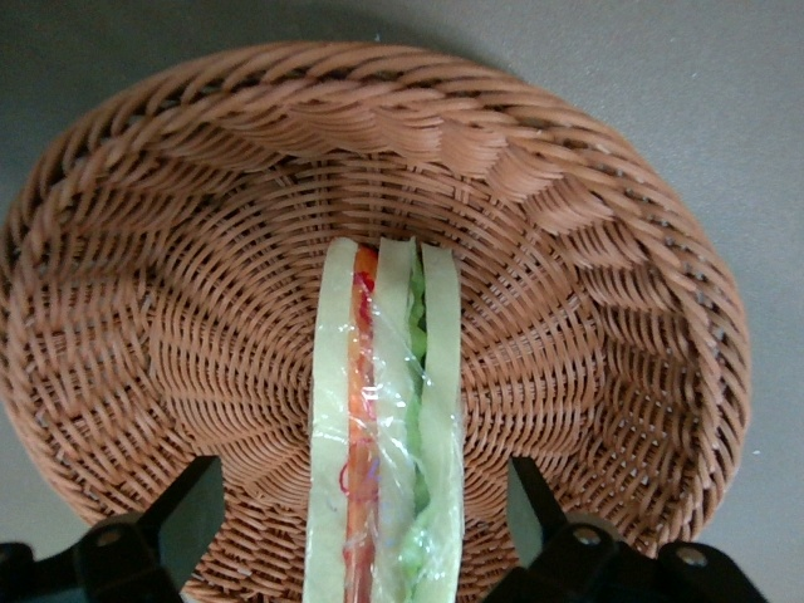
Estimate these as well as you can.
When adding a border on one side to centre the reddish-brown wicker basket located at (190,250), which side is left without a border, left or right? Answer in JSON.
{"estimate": "right"}

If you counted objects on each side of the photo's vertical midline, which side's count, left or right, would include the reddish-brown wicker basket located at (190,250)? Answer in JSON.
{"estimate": "left"}

